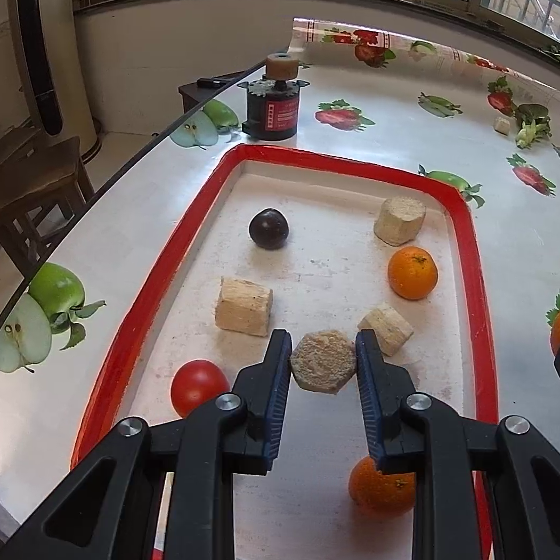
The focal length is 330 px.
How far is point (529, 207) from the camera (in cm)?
32.5
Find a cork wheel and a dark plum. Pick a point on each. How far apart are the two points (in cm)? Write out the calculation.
Cork wheel: pixel (282, 67), depth ≈ 28.7 cm
Dark plum: pixel (268, 228), depth ≈ 22.4 cm
Offset in the image plane ≈ 16.7 cm
Depth offset = 28.7 - 22.4 = 6.3 cm
Distance = √(offset in the image plane² + depth offset²) = √(16.7² + 6.3²) = 17.8 cm
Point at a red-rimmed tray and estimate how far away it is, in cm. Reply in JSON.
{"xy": [469, 246], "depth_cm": 23.5}
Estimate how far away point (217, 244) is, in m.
0.235
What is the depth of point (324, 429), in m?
0.160
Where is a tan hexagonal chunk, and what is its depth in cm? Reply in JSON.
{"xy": [323, 362], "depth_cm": 11.1}
